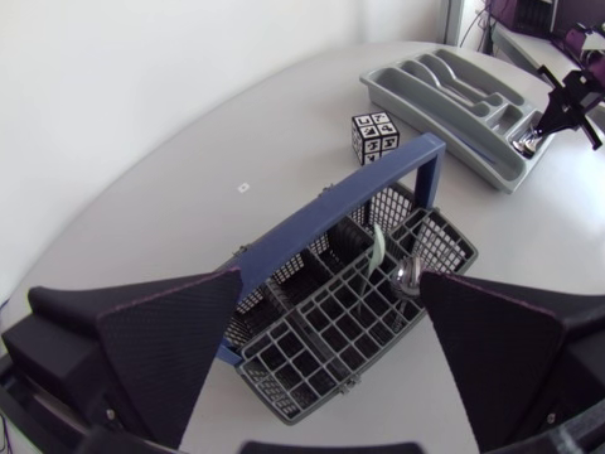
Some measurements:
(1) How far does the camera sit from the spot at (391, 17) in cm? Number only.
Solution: 77.3
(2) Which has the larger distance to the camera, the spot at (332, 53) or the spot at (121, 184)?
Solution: spot at (332, 53)
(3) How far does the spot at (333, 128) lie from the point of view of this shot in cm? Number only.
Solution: 50.8
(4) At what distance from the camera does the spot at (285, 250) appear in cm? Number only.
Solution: 14.4
